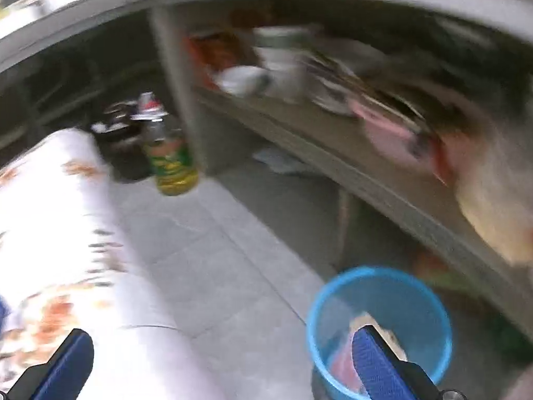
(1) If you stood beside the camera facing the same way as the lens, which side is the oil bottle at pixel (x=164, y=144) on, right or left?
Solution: Left
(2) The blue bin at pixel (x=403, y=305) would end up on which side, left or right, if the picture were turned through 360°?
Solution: Right
